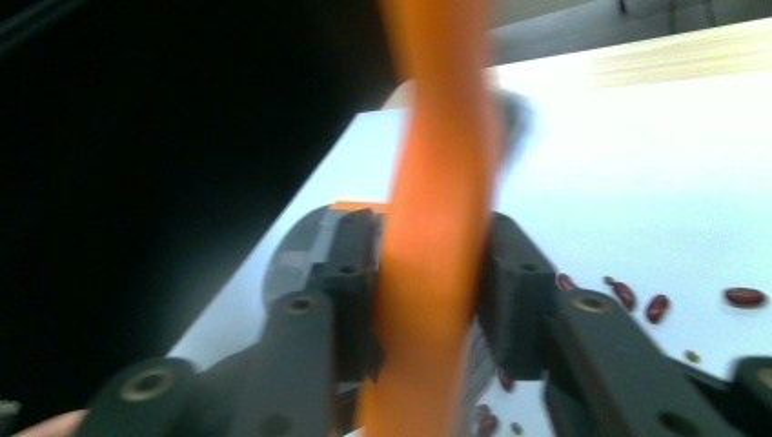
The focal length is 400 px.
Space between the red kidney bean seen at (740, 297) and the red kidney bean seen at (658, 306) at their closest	24 mm
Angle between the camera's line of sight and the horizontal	37°
